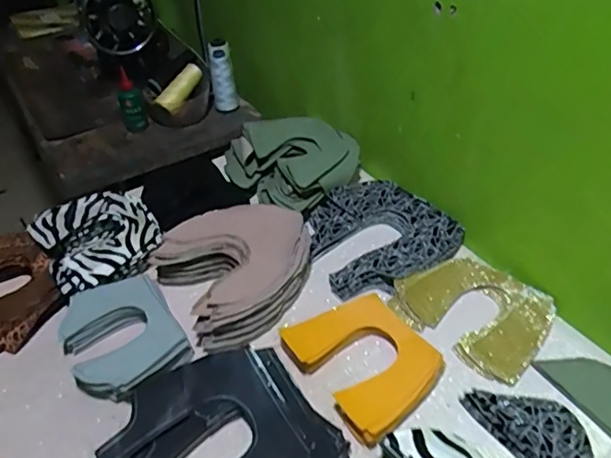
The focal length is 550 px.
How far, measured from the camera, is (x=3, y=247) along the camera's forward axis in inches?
28.71

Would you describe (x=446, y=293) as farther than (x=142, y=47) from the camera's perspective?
No

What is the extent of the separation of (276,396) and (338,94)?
1.649ft

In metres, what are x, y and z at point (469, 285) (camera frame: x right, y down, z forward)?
(0.198, 0.068, 0.667)

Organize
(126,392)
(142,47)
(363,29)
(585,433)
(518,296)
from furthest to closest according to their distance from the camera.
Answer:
(142,47), (363,29), (518,296), (126,392), (585,433)

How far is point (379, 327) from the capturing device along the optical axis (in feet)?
1.987

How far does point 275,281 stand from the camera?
0.647 m

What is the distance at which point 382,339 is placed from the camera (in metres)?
0.628

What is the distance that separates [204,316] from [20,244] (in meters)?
0.300

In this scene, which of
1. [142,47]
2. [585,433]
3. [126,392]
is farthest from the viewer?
[142,47]

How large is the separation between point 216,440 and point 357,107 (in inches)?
20.63

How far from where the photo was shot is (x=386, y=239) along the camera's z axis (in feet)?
2.382

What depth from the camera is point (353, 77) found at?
0.828 meters

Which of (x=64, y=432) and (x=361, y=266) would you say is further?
(x=361, y=266)

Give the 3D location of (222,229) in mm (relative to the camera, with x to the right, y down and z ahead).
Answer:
(-108, 1, 718)

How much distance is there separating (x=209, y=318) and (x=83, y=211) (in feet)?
0.882

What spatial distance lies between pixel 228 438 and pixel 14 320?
1.012ft

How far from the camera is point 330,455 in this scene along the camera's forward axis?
495 millimetres

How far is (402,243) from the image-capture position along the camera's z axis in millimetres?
711

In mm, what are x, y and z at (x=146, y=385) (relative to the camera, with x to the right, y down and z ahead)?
(-167, 164, 579)

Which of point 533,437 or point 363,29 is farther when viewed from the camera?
point 363,29

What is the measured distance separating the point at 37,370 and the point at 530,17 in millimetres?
648

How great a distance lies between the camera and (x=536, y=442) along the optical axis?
51.7cm
